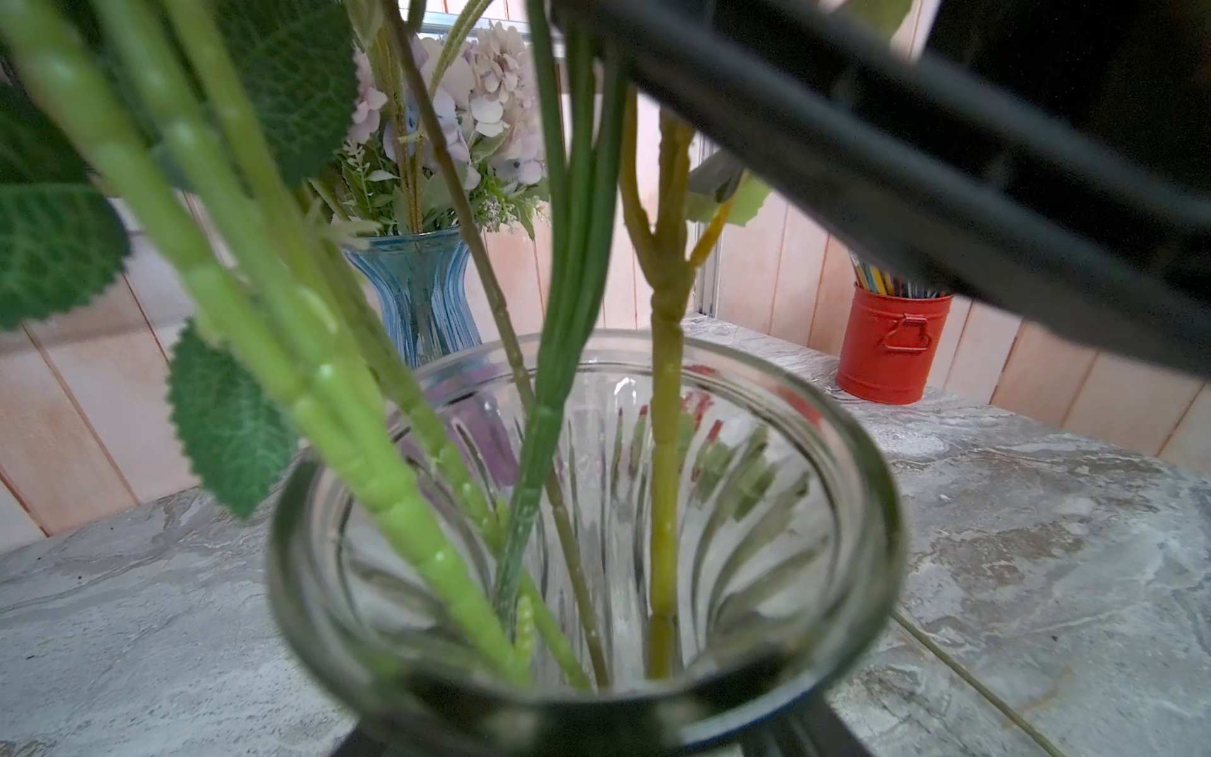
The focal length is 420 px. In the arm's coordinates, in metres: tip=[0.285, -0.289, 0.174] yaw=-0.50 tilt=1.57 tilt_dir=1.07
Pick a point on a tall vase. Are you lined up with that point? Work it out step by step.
Tall vase: pixel (414, 266)
Where the gripper would land if it went straight down: (595, 628)
Error right in the image: about -0.118 m
Error up in the image: about 0.224 m
Image right, in the arm's axes = (cos(yaw), sin(yaw)) = (cos(-0.50), sin(-0.50)) = (0.878, -0.479)
Image up, in the arm's axes = (-sin(yaw), cos(yaw)) = (0.479, 0.878)
Move = error right * image right + error up * image up = -0.118 * (0.878, -0.479) + 0.224 * (0.479, 0.878) = (0.004, 0.253) m
Target = tip + move = (0.285, -0.289) + (0.004, 0.253) = (0.289, -0.036) m
Distance to move = sqrt(0.004^2 + 0.253^2) = 0.253 m
Lined up (within 0.02 m)? 0.253 >= 0.02, so no
